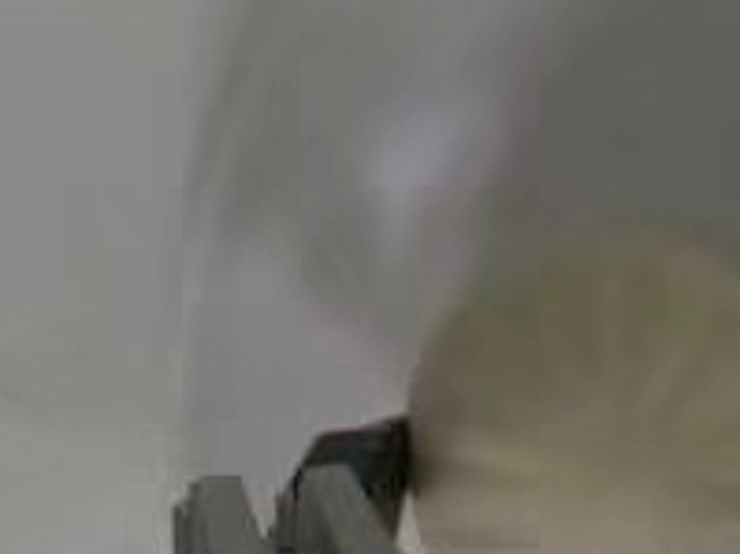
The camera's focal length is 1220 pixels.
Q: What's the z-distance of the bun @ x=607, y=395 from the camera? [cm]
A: Maybe 22.7 centimetres.
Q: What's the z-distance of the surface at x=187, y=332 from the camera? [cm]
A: Maybe 25.8 centimetres.
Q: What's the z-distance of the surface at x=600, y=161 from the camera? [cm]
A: Maybe 24.8 centimetres.
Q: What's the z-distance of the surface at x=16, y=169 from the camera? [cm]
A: Maybe 27.4 centimetres.
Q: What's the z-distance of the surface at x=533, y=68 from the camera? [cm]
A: Maybe 24.4 centimetres.
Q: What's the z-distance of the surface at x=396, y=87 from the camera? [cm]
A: Maybe 24.5 centimetres.
